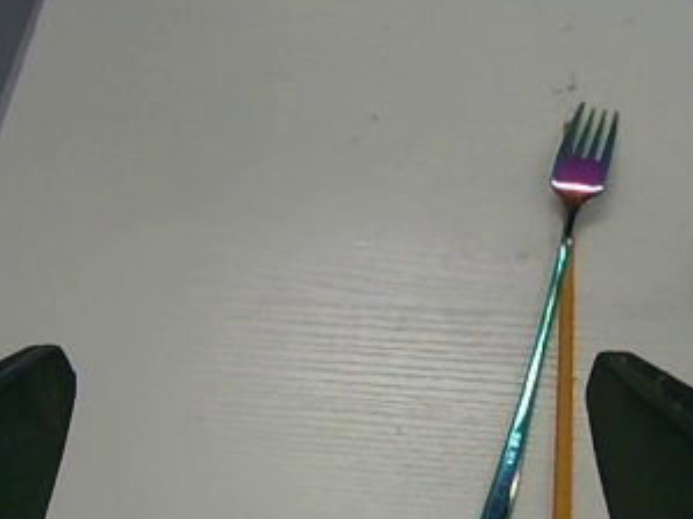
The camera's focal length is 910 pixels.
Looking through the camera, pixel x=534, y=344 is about 380 millimetres away.
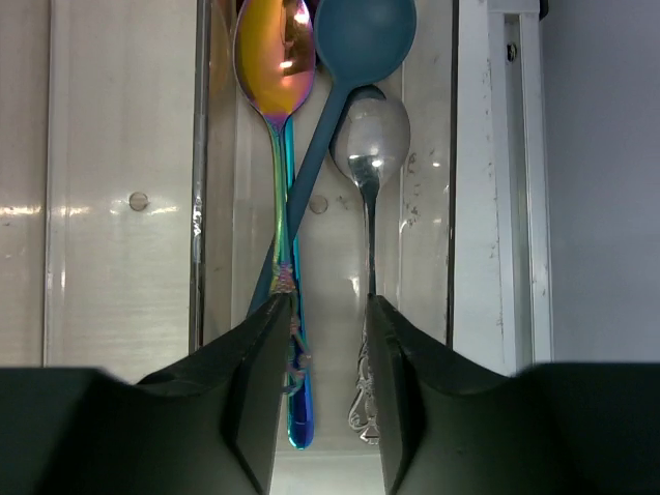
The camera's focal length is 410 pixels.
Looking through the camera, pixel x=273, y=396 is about 115 millimetres away.
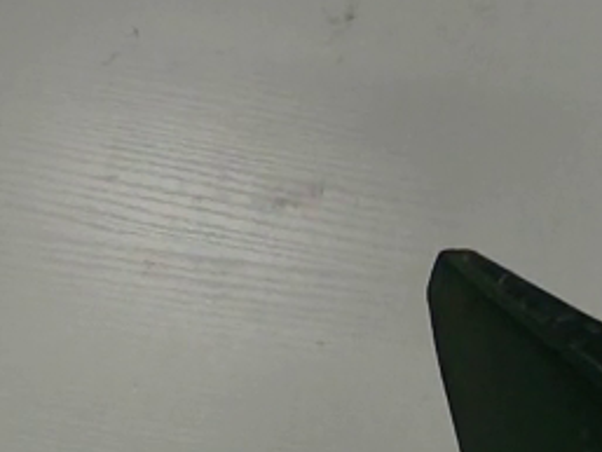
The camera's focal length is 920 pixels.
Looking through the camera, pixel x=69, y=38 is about 399 millimetres away.
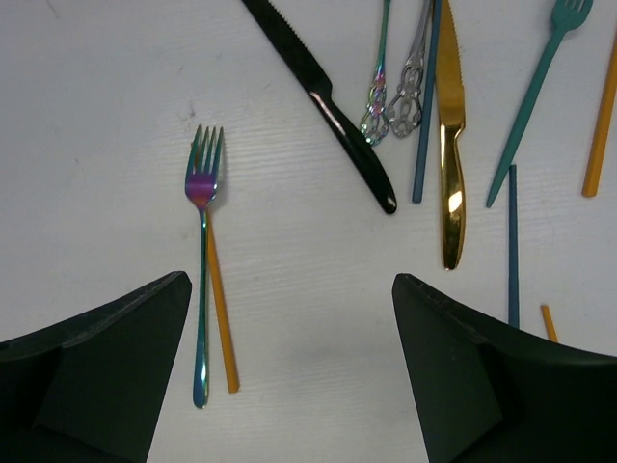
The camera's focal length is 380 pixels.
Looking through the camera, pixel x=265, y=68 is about 275 millimetres away.
